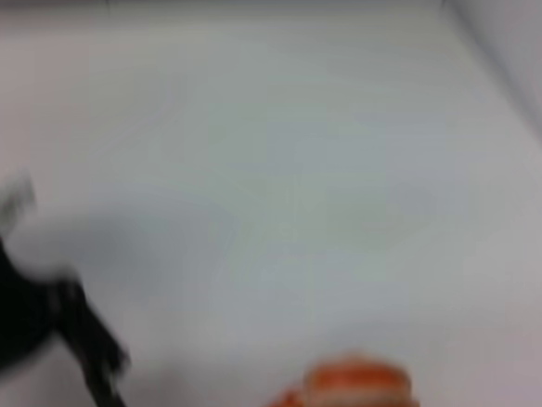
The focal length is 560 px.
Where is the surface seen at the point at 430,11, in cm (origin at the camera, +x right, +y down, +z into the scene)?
(19.9, -23.9, 70.9)

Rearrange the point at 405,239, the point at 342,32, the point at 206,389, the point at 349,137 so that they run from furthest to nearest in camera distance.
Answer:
the point at 342,32 → the point at 349,137 → the point at 405,239 → the point at 206,389

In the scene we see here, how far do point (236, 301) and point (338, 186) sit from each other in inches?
5.83

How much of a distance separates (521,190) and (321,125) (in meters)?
0.189

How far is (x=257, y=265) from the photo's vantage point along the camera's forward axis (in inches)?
16.90

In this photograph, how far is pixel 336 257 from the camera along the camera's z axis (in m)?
0.437

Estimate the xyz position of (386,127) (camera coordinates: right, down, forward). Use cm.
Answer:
(11.3, -7.4, 55.2)

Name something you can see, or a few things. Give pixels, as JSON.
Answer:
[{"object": "long bread", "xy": [355, 397]}]

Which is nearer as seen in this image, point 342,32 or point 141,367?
point 141,367

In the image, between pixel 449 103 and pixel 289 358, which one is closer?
pixel 289 358

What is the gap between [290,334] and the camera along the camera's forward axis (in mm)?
388

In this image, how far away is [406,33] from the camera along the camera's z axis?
673 millimetres

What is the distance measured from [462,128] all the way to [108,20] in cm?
42.5

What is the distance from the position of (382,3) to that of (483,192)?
0.326 metres

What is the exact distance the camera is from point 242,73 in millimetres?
605

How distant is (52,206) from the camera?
464 mm

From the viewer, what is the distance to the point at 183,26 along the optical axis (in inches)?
26.45

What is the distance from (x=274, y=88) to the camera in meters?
0.589
